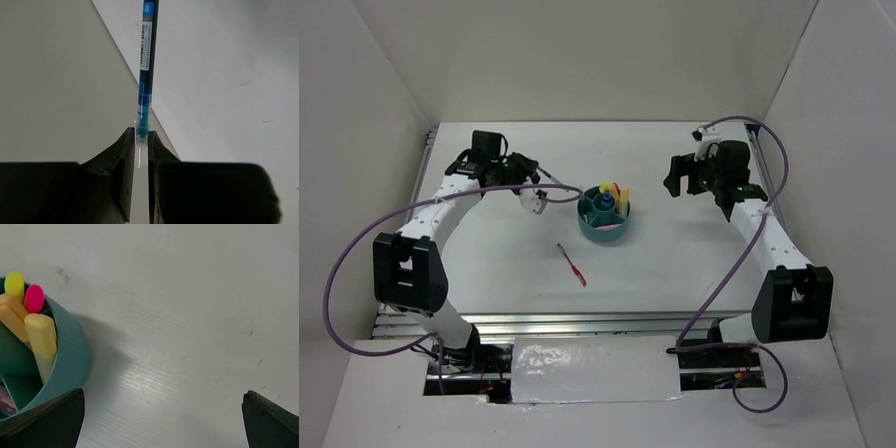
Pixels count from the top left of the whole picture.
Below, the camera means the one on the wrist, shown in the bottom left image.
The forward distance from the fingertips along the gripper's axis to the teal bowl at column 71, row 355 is 106 millimetres.
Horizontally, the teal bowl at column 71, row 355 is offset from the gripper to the left.
